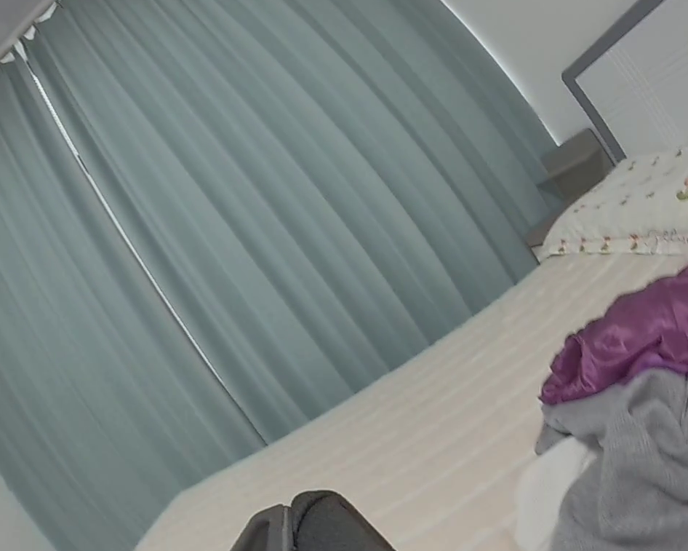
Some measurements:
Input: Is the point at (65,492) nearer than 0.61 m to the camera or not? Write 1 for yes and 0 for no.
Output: 0
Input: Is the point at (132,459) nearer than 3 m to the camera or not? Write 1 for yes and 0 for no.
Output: 1
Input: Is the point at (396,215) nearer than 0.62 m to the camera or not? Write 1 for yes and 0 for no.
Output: 0
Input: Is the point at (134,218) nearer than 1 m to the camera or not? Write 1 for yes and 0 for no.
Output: 0
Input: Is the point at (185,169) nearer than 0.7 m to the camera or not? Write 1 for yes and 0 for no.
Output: 0
